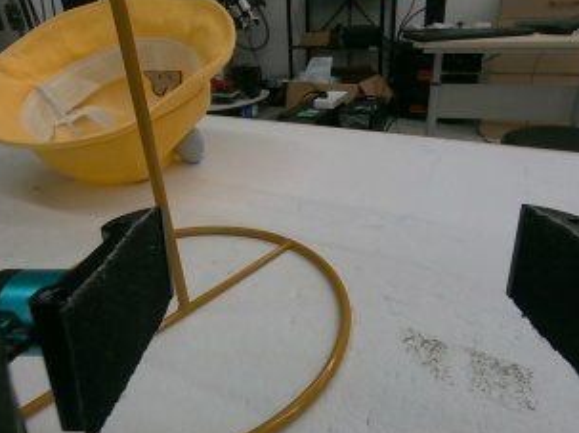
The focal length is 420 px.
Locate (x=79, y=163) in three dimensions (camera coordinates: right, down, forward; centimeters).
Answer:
(-15.4, -3.9, 30.5)

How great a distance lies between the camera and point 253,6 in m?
2.88

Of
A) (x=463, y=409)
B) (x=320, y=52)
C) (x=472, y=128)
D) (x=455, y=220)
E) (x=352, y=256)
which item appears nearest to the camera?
(x=463, y=409)

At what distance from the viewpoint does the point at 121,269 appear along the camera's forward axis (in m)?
0.07

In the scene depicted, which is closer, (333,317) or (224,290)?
(333,317)

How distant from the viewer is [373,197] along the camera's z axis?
0.31 meters

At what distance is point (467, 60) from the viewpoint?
2416mm

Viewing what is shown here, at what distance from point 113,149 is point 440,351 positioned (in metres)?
0.25

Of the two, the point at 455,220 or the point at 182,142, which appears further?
the point at 182,142

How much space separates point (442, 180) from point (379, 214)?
8.2 centimetres

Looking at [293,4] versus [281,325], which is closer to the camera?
[281,325]

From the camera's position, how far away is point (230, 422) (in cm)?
14.8

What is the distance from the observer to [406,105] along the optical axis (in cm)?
264.7

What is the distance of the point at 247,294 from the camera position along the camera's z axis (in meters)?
0.21

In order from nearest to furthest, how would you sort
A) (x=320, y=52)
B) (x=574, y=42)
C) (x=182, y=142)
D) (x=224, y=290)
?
(x=224, y=290) → (x=182, y=142) → (x=574, y=42) → (x=320, y=52)

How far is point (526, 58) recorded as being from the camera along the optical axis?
2249 mm

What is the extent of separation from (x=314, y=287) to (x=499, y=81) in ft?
8.52

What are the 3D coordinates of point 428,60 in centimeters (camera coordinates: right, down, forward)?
(84.7, -95.1, 248.8)

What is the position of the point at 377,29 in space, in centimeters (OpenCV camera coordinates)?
(59.9, -127.5, 279.4)

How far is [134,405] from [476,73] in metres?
2.71

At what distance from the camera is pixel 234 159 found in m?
0.39

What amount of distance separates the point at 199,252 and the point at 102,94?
244 millimetres

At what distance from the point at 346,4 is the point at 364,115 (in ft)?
5.63
